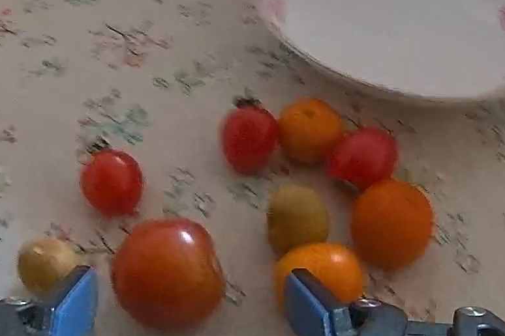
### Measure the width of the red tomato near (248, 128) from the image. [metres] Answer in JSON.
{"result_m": 0.027}

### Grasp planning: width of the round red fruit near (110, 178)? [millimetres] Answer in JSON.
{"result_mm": 28}

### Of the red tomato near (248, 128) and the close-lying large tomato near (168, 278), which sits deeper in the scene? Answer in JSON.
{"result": "red tomato"}

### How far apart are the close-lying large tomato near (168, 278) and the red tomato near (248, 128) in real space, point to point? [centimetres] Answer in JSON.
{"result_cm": 8.4}

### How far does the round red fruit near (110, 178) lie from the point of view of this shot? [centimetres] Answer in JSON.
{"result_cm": 20.7}

